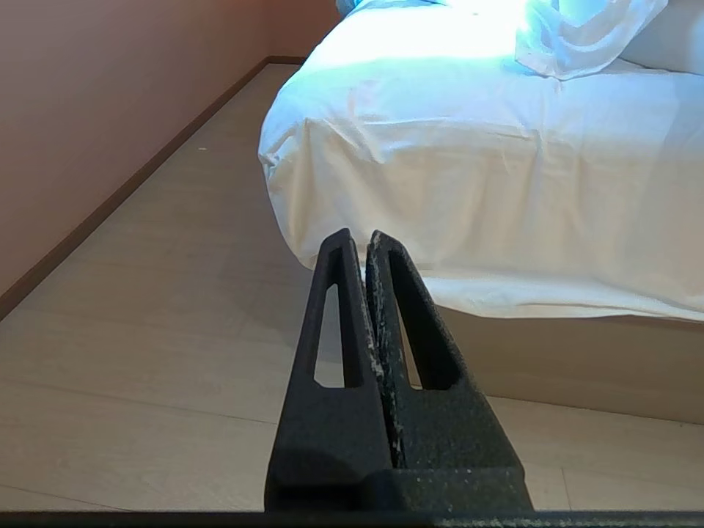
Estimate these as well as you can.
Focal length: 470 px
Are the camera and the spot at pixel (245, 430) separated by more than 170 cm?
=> No.
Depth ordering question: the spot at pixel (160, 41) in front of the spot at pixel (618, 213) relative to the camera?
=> No.
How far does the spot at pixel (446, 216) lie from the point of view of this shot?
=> 64.9 cm.
